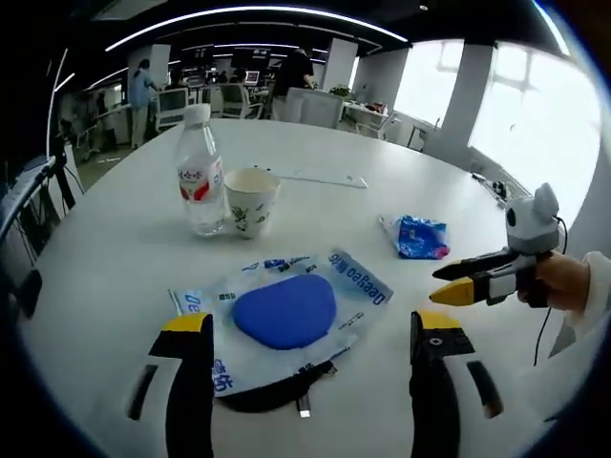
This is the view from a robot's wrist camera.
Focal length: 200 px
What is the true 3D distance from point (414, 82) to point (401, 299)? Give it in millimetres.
4290 millimetres
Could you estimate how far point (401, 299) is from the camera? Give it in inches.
9.5 inches
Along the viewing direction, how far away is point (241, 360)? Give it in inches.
5.1 inches
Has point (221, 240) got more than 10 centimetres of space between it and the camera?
Yes
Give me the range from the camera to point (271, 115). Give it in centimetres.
242.3 centimetres
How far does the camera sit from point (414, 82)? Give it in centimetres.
278.4 centimetres
